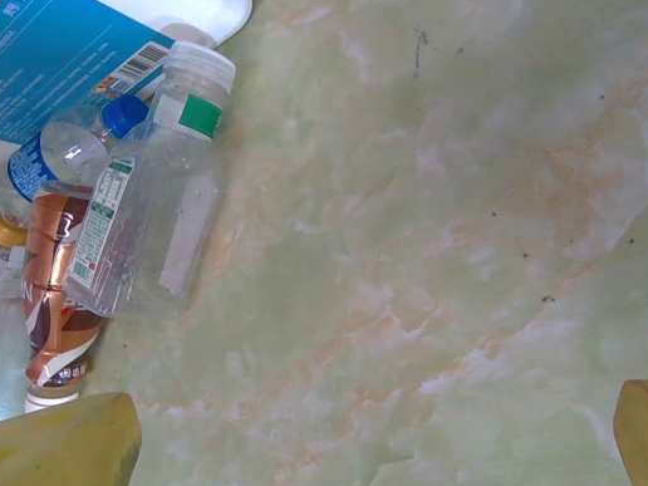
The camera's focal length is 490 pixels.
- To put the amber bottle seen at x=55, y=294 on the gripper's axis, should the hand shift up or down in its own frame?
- You'd move down.
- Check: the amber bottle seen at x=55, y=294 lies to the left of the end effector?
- yep
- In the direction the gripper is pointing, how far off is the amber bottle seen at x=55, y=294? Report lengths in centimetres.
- About 19.3 centimeters along the axis.
